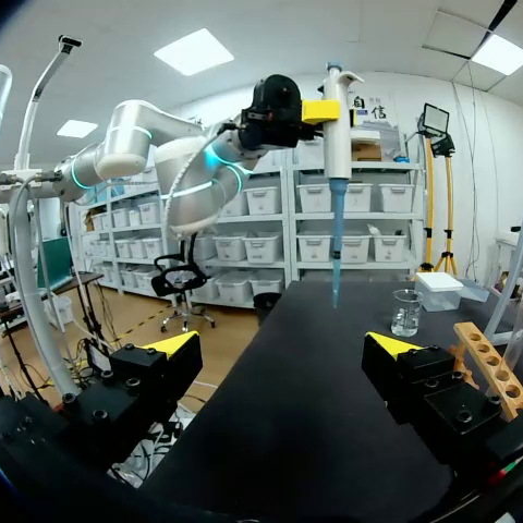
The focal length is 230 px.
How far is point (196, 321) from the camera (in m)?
2.048
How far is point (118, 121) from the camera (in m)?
0.357
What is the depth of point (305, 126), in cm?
28.5
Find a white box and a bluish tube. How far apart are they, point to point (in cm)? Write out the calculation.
White box: pixel (263, 198), depth ≈ 194.2 cm
Bluish tube: pixel (338, 185), depth ≈ 23.2 cm
Gap across the image ≈ 47.1 cm
Depth gap = 194.2 - 23.2 = 171.0 cm
Distance = sqrt(gap across the image^2 + depth gap^2) = sqrt(47.1^2 + 171.0^2) = 177.4 cm
